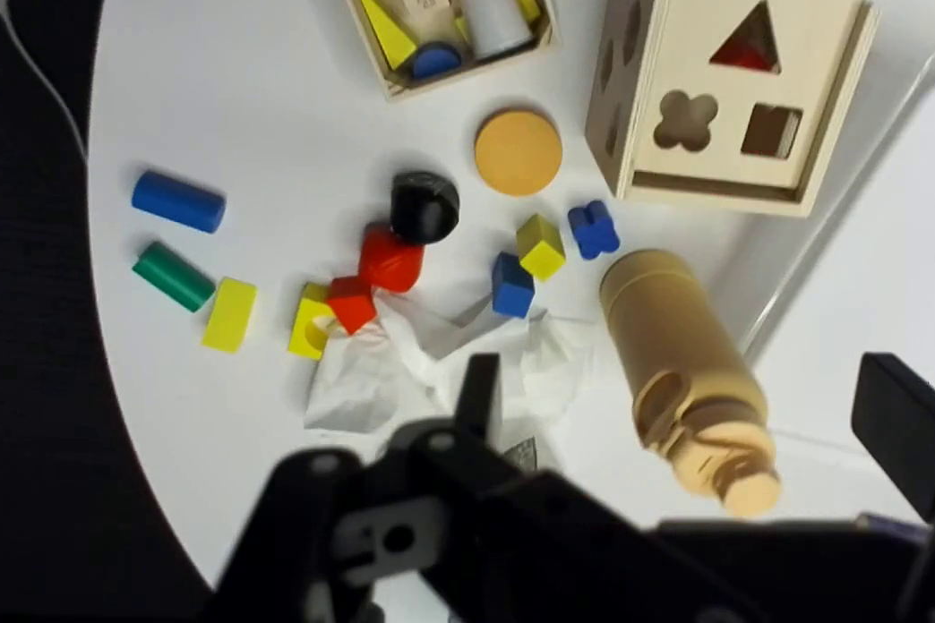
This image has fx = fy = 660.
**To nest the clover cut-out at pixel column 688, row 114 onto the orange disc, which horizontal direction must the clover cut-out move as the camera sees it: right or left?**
left

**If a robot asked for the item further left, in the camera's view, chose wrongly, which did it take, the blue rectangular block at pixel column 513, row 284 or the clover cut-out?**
the clover cut-out

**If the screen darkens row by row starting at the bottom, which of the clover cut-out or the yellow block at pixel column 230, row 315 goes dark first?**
the yellow block

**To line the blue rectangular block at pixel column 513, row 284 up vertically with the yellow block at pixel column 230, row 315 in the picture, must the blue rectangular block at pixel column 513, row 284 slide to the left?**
yes

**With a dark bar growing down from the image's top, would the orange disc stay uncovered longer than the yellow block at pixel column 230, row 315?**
no

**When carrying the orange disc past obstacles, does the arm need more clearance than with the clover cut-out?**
yes

